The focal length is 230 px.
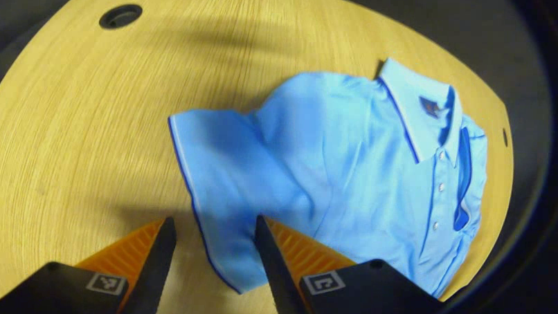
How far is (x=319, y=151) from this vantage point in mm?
170

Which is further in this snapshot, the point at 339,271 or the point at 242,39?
the point at 242,39

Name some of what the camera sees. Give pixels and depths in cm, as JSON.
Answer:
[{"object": "wooden table", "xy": [78, 139], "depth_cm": 12.3}]

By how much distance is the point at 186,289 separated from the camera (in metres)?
0.129

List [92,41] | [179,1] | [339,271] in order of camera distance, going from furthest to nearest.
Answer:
[179,1] > [92,41] > [339,271]

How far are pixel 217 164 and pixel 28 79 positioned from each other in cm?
24.6

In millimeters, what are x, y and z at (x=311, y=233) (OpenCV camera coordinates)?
(27, 65, 159)

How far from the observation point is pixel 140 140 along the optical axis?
0.141 metres

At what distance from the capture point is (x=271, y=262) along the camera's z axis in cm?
11.0

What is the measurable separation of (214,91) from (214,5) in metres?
0.134

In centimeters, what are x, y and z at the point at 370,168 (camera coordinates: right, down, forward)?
(8.0, 1.3, 18.1)

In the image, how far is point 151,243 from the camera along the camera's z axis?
0.320 ft

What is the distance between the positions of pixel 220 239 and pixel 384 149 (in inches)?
6.30

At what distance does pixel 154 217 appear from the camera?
0.438 ft

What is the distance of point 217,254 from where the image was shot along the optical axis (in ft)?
0.448

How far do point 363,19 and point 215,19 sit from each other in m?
0.210

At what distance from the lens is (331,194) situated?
0.167 metres

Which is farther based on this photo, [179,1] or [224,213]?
[179,1]
